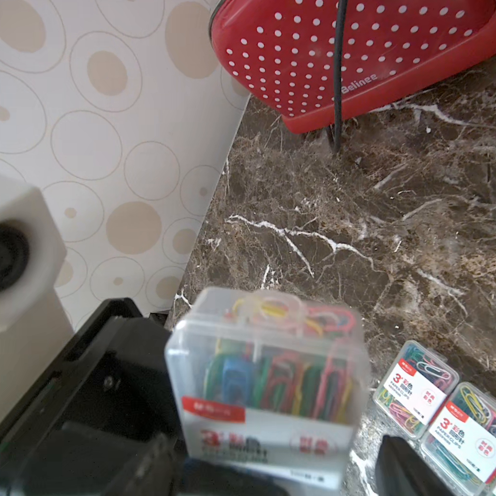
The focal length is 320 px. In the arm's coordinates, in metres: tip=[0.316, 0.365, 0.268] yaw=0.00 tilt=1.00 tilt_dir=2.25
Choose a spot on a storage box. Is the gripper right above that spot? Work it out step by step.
Storage box: at (265, 354)
Spot straight below the gripper: (277, 455)
Error right in the image ≈ 0.013 m (measured in the arm's xy plane; from this camera angle, the point appears left of the landing spot)
Error up in the image ≈ 0.027 m
Image right, in the arm's axes = (cos(yaw), sin(yaw)) = (cos(0.00), sin(0.00)) = (1.000, 0.000)
Image up, in the arm's axes = (-sin(yaw), cos(yaw)) = (0.000, 1.000)
Move = error right · image right + error up · image up = 0.013 · (1.000, 0.000) + 0.027 · (0.000, 1.000) = (0.013, 0.027) m
New position = tip + move = (0.316, 0.365) + (0.013, 0.027) = (0.329, 0.392) m
Distance to move = √(0.013² + 0.027²) = 0.030 m
Lined up (within 0.02 m)? 0.030 ≥ 0.02, so no
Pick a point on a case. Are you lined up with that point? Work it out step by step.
Case: at (475, 434)
Spot straight below the gripper: (277, 455)
Error right in the image ≈ -0.006 m (measured in the arm's xy plane; from this camera angle, the point appears right of the landing spot)
Error up in the image ≈ -0.025 m (measured in the arm's xy plane; from this camera angle, the point appears above the landing spot)
Image right, in the arm's axes = (cos(yaw), sin(yaw)) = (cos(0.00), sin(0.00)) = (1.000, 0.000)
Image up, in the arm's axes = (-sin(yaw), cos(yaw)) = (0.000, 1.000)
Move = error right · image right + error up · image up = -0.006 · (1.000, 0.000) + (-0.025) · (0.000, 1.000) = (-0.006, -0.025) m
New position = tip + move = (0.316, 0.365) + (-0.006, -0.025) = (0.310, 0.340) m
Distance to move = √((-0.006)² + (-0.025)²) = 0.026 m
Lined up (within 0.02 m)? 0.026 ≥ 0.02, so no
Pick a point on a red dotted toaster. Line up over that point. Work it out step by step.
Red dotted toaster: at (418, 33)
Spot straight below the gripper: (277, 455)
Error right in the image ≈ 0.004 m
Error up in the image ≈ 0.289 m
Image right, in the arm's axes = (cos(yaw), sin(yaw)) = (cos(0.00), sin(0.00)) = (1.000, 0.000)
Image up, in the arm's axes = (-sin(yaw), cos(yaw)) = (0.000, 1.000)
Move = error right · image right + error up · image up = 0.004 · (1.000, 0.000) + 0.289 · (0.000, 1.000) = (0.004, 0.289) m
New position = tip + move = (0.316, 0.365) + (0.004, 0.289) = (0.320, 0.654) m
Distance to move = √(0.004² + 0.289²) = 0.289 m
Lined up already (within 0.02 m)? 0.289 ≥ 0.02, so no
